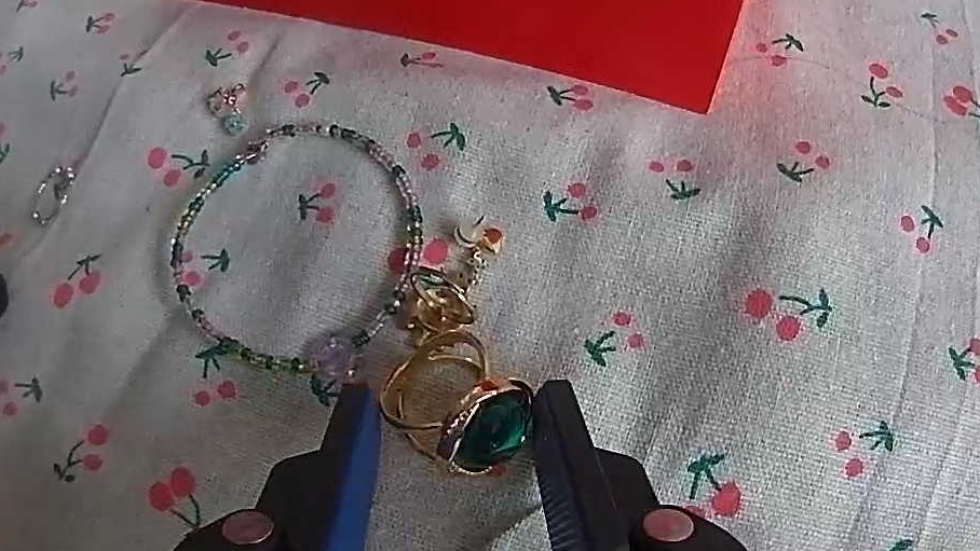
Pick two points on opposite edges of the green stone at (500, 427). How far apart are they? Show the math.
Physical span: about 1.8 cm
Edge pixels: (464, 470), (528, 394)
Span in the image = sqrt((528 - 464)^2 + (470 - 394)^2) = 99 px
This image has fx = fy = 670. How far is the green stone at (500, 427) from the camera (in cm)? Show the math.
Depth = focal length * physical span / span in the image = 670 * 1.8 / 99 = 12.2 cm
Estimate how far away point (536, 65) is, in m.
0.164
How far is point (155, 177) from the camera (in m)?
0.165
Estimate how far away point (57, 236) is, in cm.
16.0
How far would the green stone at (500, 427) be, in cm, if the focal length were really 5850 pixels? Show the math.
Depth = focal length * physical span / span in the image = 5850 * 1.8 / 99 = 106.4 cm
